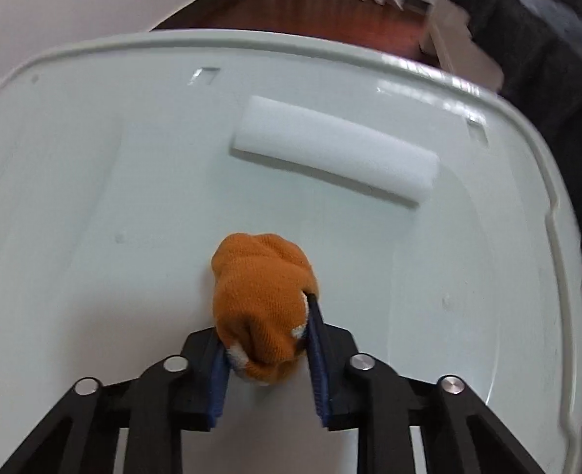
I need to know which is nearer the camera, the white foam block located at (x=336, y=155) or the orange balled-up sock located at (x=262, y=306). The orange balled-up sock.
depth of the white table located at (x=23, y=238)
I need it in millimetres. 135 millimetres.
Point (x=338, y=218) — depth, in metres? 0.161 metres.
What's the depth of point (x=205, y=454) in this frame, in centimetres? 10.0 centimetres.
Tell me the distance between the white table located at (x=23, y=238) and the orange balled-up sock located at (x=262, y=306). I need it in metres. 0.167 metres.
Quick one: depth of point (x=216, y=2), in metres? 1.067 metres.
